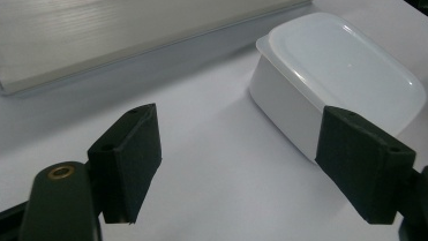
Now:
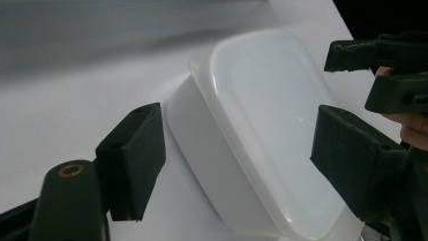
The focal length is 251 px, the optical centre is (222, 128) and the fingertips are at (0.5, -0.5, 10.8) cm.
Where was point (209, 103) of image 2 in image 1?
[278, 68]
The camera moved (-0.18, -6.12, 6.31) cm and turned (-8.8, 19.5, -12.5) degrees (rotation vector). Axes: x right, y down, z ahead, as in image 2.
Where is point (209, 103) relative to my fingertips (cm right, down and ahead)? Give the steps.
Same point in image 1: (278, 68)
Lens distortion: small
Corrected for the turn = (278, 68) rotated by (8.8, -19.5, 12.5) degrees = (209, 32)
Shift in y = 32 − 103 = -71 px
Pixels from centre = 32 − 128 = -96 px
Depth = (focal length × move down − pixels from centre × move ahead) ÷ shift = (251 × (-6.12) − (-96) × 6.31) ÷ (-71) = (-1536.12 − (-605.76)) ÷ (-71) = -930.36 ÷ (-71) = 13.1 cm
Right of the camera = (x − centre x) × depth ÷ focal length = (209 − 222) × 13.1 ÷ 251 = -0.7 cm
Down from the camera = (y − centre y) × depth ÷ focal length = (103 − 128) × 13.1 ÷ 251 = -1.3 cm
Offset = (right, down, depth) − fingertips = (-0.7, -1.3, 13.1) − (0.5, -0.5, 10.8) = (-1.2, -0.8, 2.3) cm
Between the fingers? no
